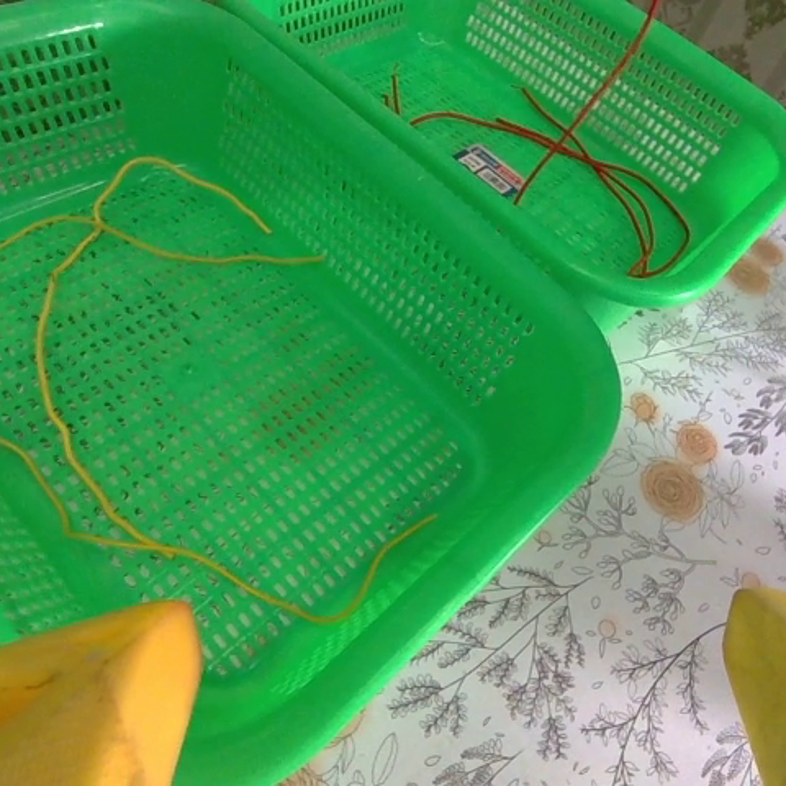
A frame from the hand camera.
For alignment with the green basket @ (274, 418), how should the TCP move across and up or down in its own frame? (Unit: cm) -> left: 9.6, down: 8.9
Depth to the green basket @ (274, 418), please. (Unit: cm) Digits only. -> 34.2
